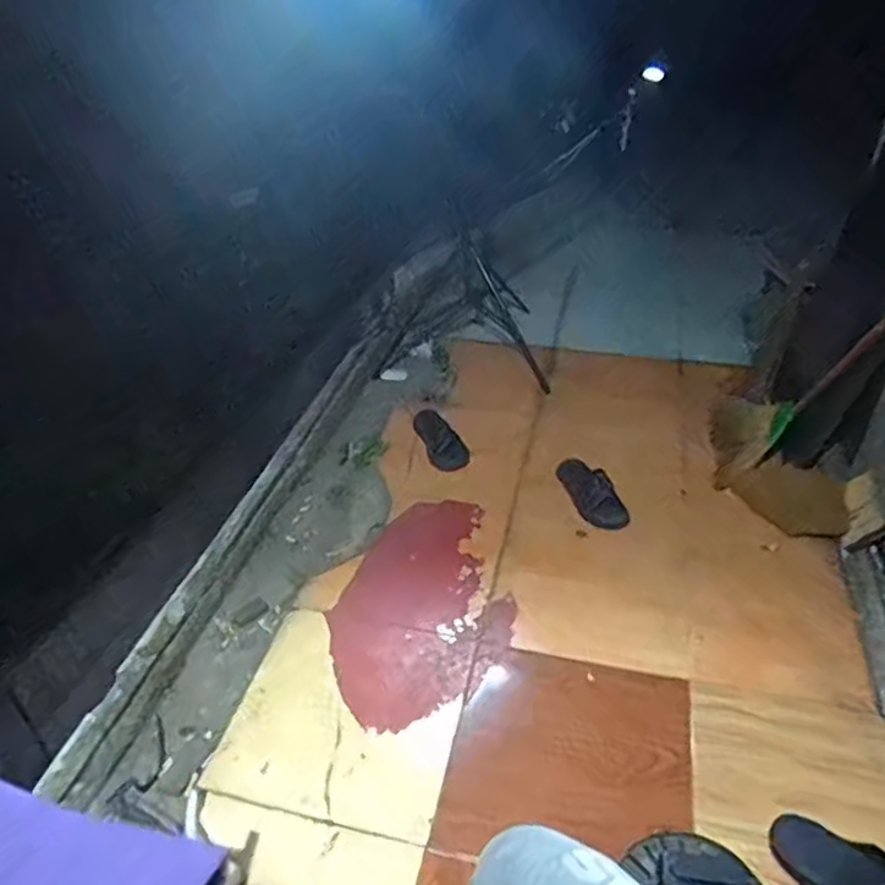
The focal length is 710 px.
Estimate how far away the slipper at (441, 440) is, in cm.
196.0
